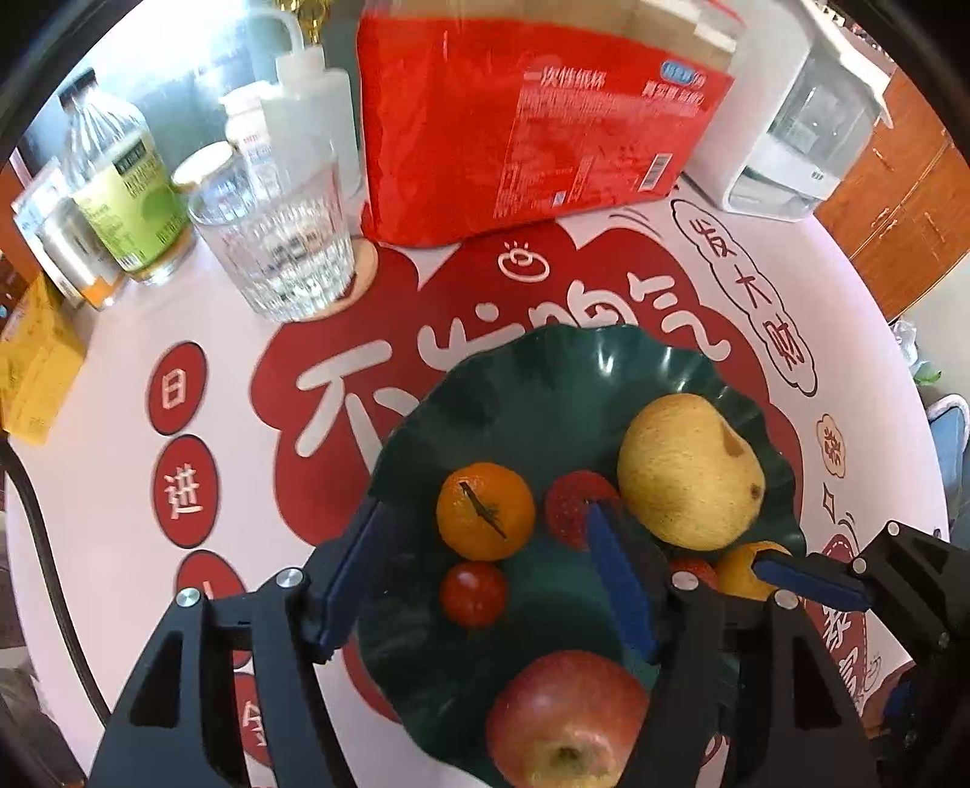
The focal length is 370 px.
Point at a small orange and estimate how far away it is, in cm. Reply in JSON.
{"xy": [486, 507], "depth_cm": 13.4}
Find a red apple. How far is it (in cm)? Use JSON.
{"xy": [564, 726], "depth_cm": 8.7}
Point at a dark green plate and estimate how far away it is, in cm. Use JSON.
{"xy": [547, 406], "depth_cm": 17.5}
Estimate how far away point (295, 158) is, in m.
0.169
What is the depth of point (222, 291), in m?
0.201
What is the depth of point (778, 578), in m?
0.100
